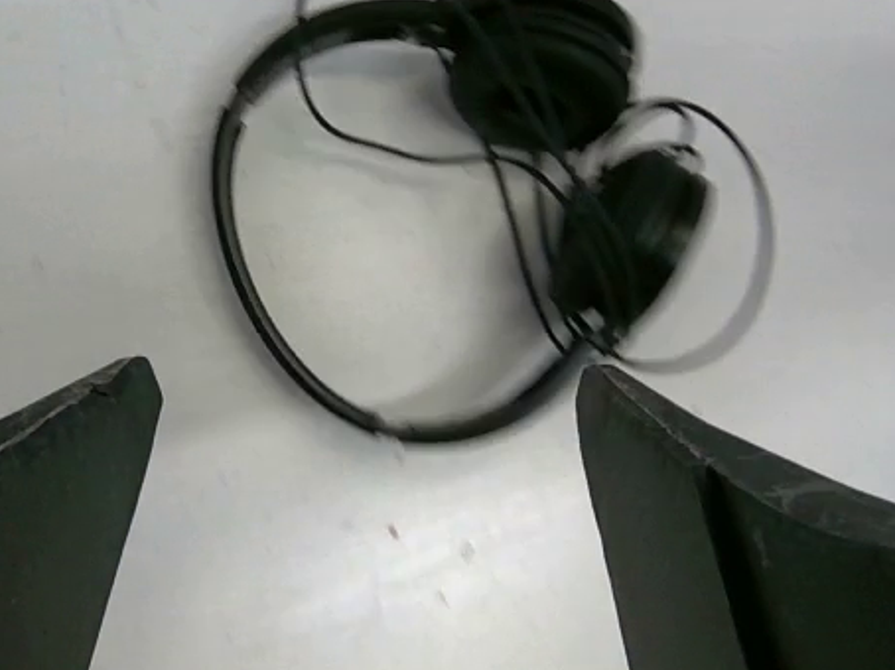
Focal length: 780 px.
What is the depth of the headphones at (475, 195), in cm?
28.0
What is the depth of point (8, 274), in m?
0.270
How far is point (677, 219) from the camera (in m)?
0.269
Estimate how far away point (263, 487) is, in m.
0.285
